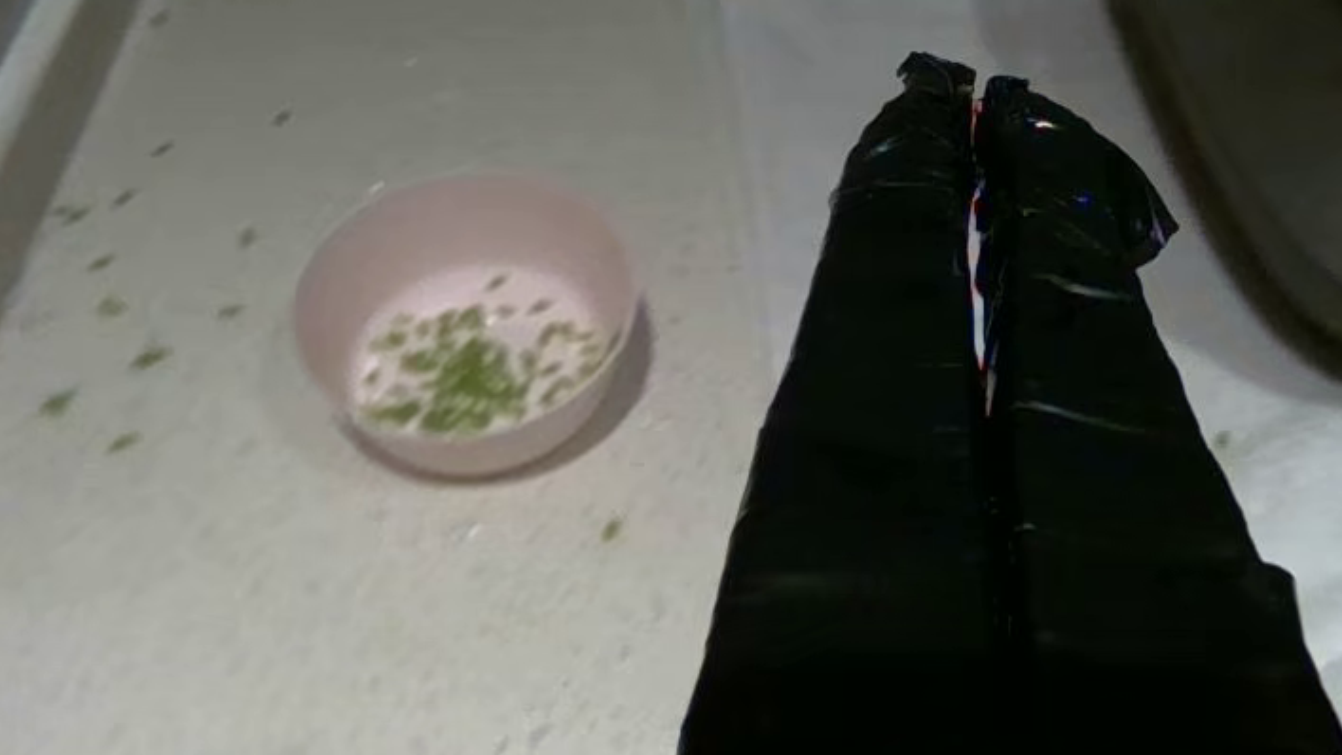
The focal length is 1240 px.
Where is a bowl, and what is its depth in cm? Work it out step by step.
Location: (467, 294)
Opposite edges: (345, 416), (602, 218)
Size in the image = sqrt((602 - 345)^2 + (416 - 218)^2) = 324 px
Real size ≈ 11.9 cm
Depth = focal length * real size / size in the image = 1240 * 11.9 / 324 = 45.5 cm
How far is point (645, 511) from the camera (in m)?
0.440
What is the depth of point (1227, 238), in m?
0.545
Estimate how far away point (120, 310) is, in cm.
47.5
